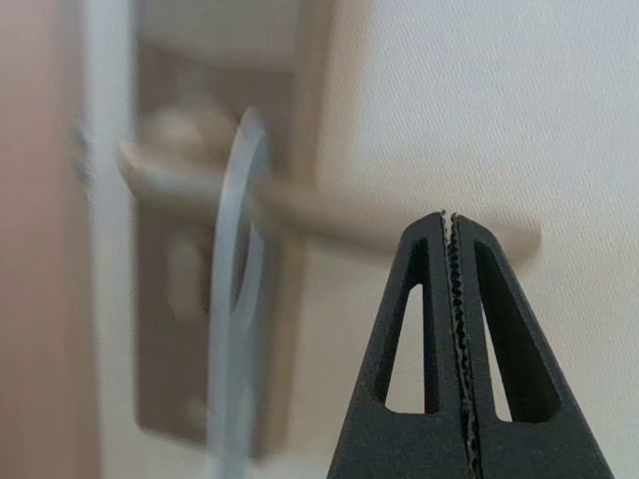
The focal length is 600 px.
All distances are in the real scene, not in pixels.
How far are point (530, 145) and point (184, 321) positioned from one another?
0.485ft

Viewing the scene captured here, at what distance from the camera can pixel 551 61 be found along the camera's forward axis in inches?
7.70

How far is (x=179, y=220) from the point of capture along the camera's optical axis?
0.223m

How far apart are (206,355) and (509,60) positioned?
0.162 meters

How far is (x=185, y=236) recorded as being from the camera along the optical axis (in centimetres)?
22.0

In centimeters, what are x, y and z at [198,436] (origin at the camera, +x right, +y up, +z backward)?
(-5.5, -8.9, -27.6)

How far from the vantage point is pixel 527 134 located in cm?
20.5

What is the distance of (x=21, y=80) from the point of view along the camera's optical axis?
1.002 ft

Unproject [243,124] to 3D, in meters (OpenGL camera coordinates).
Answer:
(-0.025, 0.038, -0.206)

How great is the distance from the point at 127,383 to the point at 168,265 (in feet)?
0.320

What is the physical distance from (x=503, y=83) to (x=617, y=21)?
0.040 meters

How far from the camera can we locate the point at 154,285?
0.240 m

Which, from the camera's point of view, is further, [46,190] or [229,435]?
[46,190]

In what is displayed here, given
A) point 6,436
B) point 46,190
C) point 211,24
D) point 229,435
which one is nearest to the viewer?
point 211,24

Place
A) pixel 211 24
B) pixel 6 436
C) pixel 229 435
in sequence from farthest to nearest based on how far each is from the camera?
1. pixel 6 436
2. pixel 229 435
3. pixel 211 24

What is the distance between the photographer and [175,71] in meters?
0.211

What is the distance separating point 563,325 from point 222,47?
0.519ft

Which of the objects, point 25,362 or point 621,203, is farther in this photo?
point 25,362

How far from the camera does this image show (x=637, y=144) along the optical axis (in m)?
0.194

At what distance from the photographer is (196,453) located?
29.6 centimetres

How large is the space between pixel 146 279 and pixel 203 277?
0.095ft

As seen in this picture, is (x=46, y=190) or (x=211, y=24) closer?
(x=211, y=24)

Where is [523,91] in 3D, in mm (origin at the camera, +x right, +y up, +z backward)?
(69, 50, -201)
